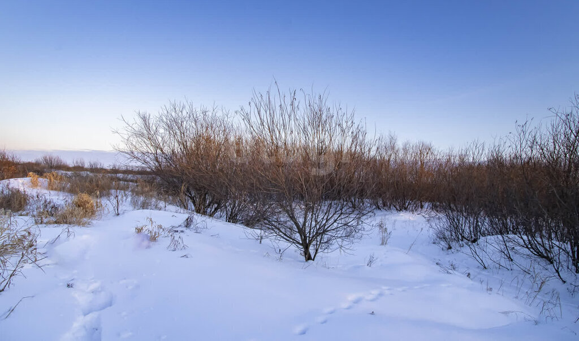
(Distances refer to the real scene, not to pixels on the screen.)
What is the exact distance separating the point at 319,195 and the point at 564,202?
4.49 m

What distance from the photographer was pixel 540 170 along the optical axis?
5270 millimetres

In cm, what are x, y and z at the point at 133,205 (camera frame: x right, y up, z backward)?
(-536, -120, -866)

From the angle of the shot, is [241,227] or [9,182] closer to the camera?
[241,227]

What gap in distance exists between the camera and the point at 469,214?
717 cm

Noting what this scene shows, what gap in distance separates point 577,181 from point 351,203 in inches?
153

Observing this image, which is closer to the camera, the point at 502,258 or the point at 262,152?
the point at 262,152

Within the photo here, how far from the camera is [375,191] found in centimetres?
1278

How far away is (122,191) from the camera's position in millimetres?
11375

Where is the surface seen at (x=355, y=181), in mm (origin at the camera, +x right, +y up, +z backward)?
(1241, -201, -4719)

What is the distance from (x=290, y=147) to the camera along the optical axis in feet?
14.3

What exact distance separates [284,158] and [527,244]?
18.7 feet

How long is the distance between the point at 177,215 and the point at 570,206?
8.02 meters

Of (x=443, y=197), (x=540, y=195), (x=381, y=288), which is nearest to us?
(x=381, y=288)

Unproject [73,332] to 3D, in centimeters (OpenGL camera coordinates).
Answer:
(-188, -141, -221)

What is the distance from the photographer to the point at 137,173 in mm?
12992

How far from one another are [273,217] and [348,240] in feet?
6.06

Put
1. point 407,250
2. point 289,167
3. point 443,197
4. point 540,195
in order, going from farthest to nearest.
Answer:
point 443,197 → point 407,250 → point 540,195 → point 289,167

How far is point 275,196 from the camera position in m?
4.82

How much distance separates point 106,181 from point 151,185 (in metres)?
2.54

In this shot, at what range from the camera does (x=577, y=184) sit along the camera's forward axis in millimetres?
4418

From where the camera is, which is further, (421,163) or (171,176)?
(421,163)

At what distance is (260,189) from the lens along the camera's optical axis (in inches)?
212
